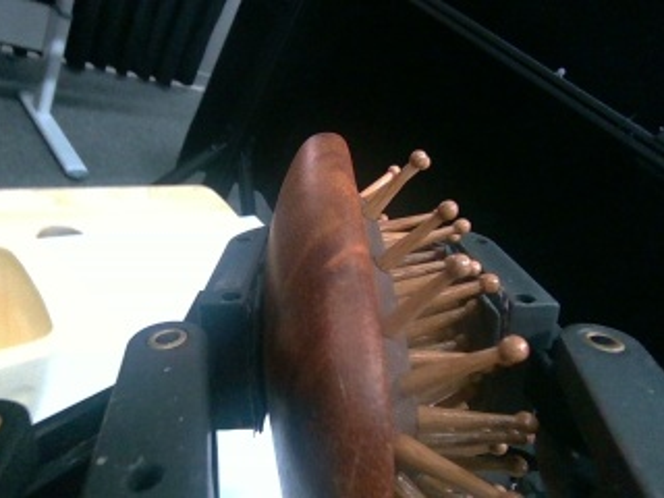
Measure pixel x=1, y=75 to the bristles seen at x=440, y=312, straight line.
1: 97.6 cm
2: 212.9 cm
2

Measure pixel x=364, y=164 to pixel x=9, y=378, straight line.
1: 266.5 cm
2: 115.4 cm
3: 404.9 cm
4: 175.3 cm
2

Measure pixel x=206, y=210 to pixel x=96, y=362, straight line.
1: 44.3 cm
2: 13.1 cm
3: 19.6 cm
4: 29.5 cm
4

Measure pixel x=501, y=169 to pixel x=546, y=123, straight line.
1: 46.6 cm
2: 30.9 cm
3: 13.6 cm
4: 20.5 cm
3

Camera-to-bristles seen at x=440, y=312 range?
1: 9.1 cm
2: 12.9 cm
1

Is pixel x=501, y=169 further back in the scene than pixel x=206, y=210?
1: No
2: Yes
2

